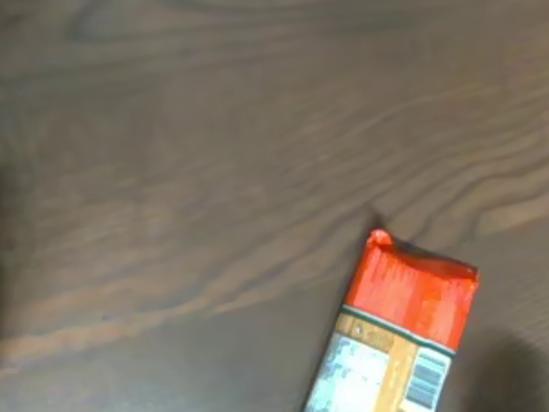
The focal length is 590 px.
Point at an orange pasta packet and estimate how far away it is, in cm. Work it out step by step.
Location: (372, 403)
Edge pixels: (328, 342), (441, 385)
Size in pixels = √((441 - 328)² + (385 - 342)²) = 121 px
True size ≈ 8.4 cm
Distance = focal length · true size / size in pixels = 590 · 8.4 / 121 = 41.0 cm
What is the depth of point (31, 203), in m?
0.467
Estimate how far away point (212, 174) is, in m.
0.479
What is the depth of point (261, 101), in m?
0.498
